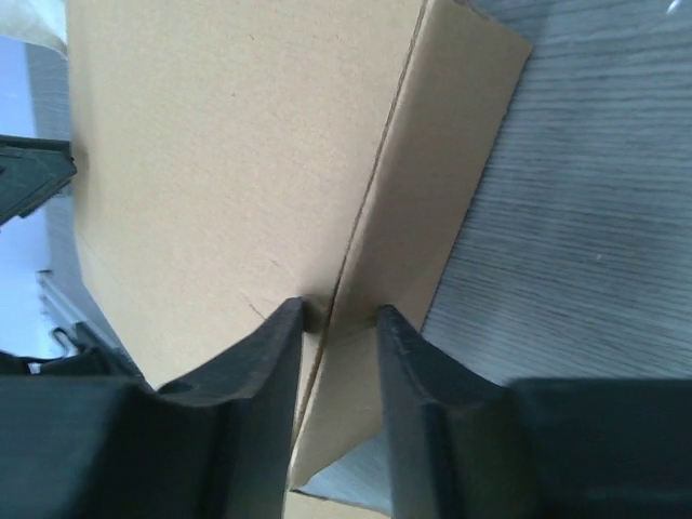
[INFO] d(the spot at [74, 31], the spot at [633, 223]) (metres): 0.309
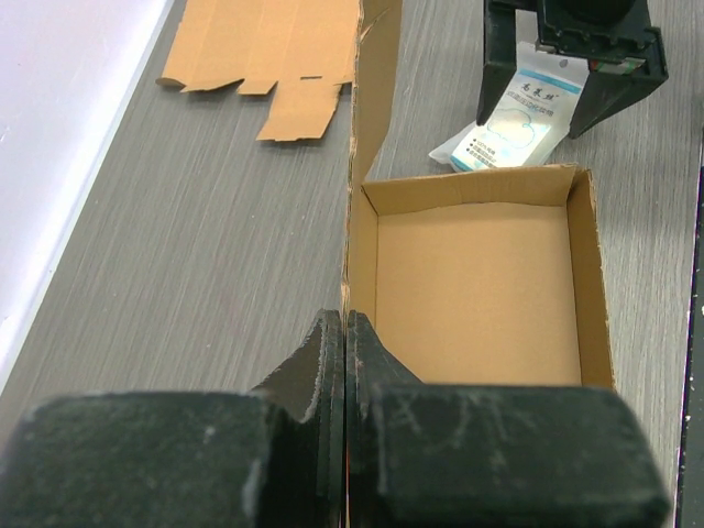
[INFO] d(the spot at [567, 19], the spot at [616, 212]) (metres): 0.182
